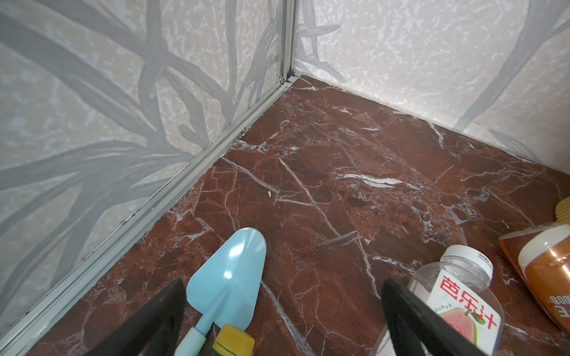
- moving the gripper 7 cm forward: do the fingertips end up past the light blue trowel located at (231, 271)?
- no
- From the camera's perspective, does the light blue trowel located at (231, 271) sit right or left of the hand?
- left
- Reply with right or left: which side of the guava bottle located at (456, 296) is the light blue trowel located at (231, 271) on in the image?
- left
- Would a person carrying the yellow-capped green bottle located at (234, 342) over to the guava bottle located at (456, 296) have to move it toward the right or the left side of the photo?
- right
